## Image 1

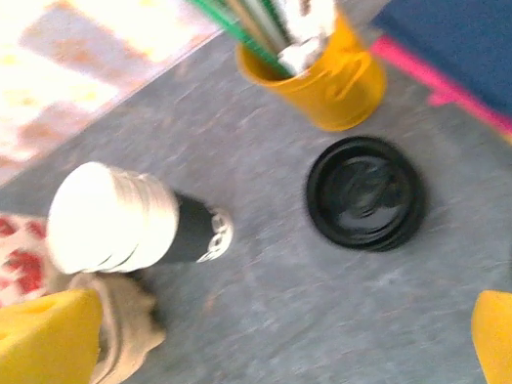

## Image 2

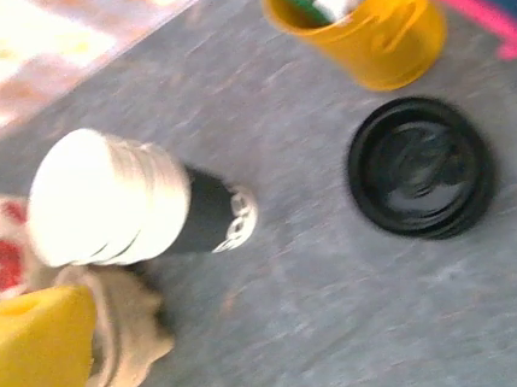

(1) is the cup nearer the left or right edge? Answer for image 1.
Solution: right
